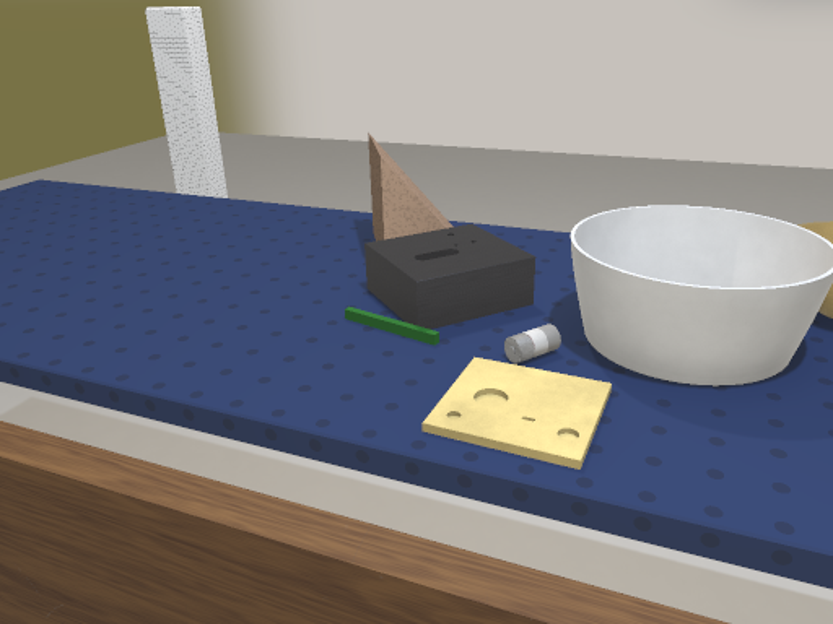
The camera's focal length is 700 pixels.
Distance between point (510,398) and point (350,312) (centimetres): 23.4 cm
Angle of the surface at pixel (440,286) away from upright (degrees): 1 degree
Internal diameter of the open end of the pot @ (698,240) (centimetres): 23.1 cm
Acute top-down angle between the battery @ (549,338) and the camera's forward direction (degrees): 58 degrees
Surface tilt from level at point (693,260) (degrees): 77 degrees
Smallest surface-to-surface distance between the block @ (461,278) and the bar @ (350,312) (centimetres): 0.6 cm
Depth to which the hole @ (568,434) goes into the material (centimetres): 0.5 cm
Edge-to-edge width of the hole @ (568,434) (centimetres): 1.7 cm
